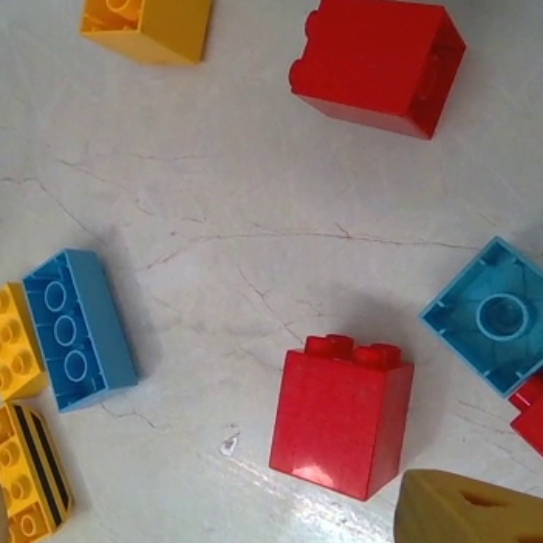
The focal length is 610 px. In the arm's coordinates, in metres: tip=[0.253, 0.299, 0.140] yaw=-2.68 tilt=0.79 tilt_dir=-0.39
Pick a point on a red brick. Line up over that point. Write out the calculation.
Red brick: pixel (339, 423)
Going straight down, the gripper lands at: (391, 426)
Error right in the image ≈ -0.013 m
Error up in the image ≈ 0.000 m
Image right, in the arm's axes = (cos(yaw), sin(yaw)) = (cos(-2.68), sin(-2.68)) = (-0.895, -0.445)
Image up, in the arm's axes = (-sin(yaw), cos(yaw)) = (0.445, -0.895)
Move = error right * image right + error up * image up = -0.013 * (-0.895, -0.445) + 0.000 * (0.445, -0.895) = (0.012, 0.006) m
Target = tip + move = (0.253, 0.299) + (0.012, 0.006) = (0.265, 0.305) m
Length of the move = sqrt(0.012^2 + 0.006^2) = 0.013 m
Lined up before the move (within 0.02 m)? 0.013 < 0.02, so yes
